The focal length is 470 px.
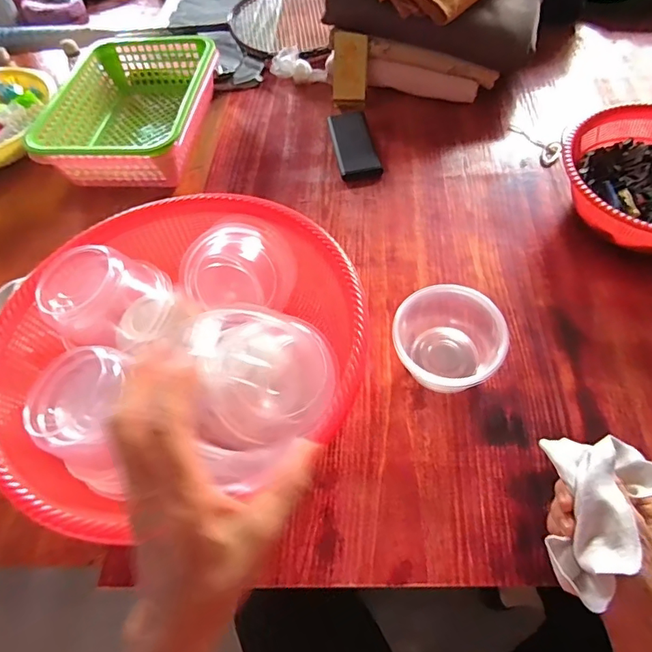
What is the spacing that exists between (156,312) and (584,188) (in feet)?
1.66

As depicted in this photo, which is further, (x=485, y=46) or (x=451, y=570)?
(x=485, y=46)

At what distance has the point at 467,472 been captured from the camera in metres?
0.47

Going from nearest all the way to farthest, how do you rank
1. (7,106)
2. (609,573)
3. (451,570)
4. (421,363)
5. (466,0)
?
(609,573), (451,570), (421,363), (466,0), (7,106)

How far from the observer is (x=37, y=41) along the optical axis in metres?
0.89

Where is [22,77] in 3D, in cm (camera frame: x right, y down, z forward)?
(-51.3, -42.6, 82.6)

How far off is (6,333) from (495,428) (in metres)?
0.49

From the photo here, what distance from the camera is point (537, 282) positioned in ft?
1.88

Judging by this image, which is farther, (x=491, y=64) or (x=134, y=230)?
(x=491, y=64)

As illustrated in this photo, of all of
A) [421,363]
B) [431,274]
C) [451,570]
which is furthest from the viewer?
[431,274]

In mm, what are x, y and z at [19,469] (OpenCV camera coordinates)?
(-245, 114, 410)

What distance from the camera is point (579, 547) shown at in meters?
0.34

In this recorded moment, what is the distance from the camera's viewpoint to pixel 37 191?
74.5cm

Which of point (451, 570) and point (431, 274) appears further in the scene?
point (431, 274)

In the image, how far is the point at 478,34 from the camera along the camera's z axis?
2.198 feet

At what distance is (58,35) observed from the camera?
881 mm

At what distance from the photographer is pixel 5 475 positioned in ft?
1.29

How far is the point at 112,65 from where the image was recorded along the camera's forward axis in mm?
815

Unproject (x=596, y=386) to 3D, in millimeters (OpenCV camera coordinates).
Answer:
(299, 66, 499)

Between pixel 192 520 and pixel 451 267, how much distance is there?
1.497 feet

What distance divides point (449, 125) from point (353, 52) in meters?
0.20

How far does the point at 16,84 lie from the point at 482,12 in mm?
765

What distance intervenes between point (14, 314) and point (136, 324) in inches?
4.21
